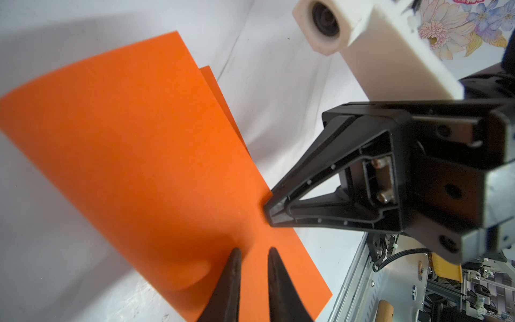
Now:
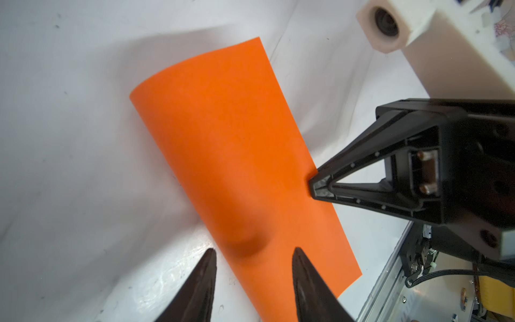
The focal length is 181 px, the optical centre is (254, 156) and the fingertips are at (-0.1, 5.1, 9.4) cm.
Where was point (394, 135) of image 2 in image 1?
[348, 144]
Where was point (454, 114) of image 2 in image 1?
[401, 117]
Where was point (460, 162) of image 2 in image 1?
[412, 163]
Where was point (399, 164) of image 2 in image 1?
[353, 171]
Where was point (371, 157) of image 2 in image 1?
[328, 171]
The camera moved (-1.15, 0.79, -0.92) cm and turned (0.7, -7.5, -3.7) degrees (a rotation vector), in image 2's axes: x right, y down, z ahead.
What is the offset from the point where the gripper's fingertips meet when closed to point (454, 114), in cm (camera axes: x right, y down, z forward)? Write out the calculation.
Same point in image 1: (401, 117)
Lens distortion: small
Without the rotation = (401, 117) rotated by (-0.7, 7.5, 3.7) degrees = (447, 126)
Disparity in y = 126 - 114 = 12 px
Pixels from centre = 126 - 156 = -30 px
Depth = (focal length * move down - pixels from centre * move ahead) / disparity = (181 * 0.79 - (-30) * (-0.92)) / 12 = (142.99 - 27.6) / 12 = 115.39 / 12 = 9.6 cm
Right of the camera ~ 10.7 cm
Down from the camera ~ -2.1 cm
From the fingertips = (right, down, depth) - fingertips = (10.7, -2.1, 9.6) - (-0.1, 5.1, 9.4) = (10.8, -7.2, 0.2) cm
Between the fingers? no
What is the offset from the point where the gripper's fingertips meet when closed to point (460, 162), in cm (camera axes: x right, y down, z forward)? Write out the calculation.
Same point in image 1: (412, 163)
Lens distortion: small
Without the rotation = (412, 163) rotated by (-0.7, 7.5, 3.7) degrees = (459, 179)
Disparity in y = 179 - 162 = 17 px
Pixels from centre = 179 - 156 = 23 px
Depth = (focal length * move down - pixels from centre * move ahead) / disparity = (181 * 0.79 - 23 * (-0.92)) / 17 = (142.99 - (-21.16)) / 17 = 164.15 / 17 = 9.7 cm
Right of the camera = (x - centre x) * depth / focal length = (460 - 254) * 9.7 / 181 = 11.0 cm
Down from the camera = (y - centre y) * depth / focal length = (162 - 156) * 9.7 / 181 = 0.3 cm
From the fingertips = (right, down, depth) - fingertips = (11.0, 0.3, 9.7) - (-0.1, 5.1, 9.4) = (11.1, -4.8, 0.3) cm
Between the fingers? no
